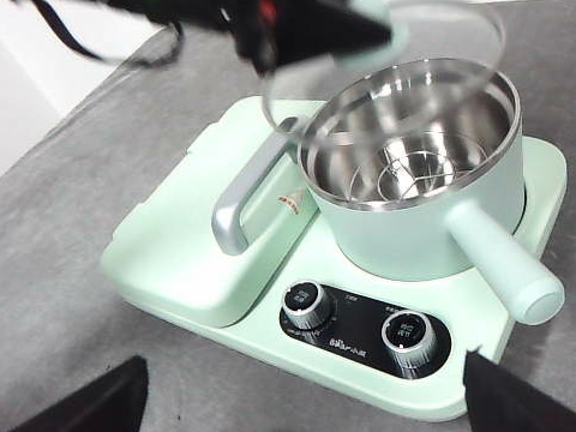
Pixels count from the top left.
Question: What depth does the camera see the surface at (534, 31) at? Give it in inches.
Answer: 25.3 inches

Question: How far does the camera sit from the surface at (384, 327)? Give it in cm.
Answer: 35.6 centimetres

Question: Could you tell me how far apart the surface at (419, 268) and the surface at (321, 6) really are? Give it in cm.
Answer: 18.5 centimetres

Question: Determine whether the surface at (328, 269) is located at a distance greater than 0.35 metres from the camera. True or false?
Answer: true

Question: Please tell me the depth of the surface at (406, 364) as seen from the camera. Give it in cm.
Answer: 34.5 centimetres

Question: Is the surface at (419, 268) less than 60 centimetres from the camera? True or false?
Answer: true

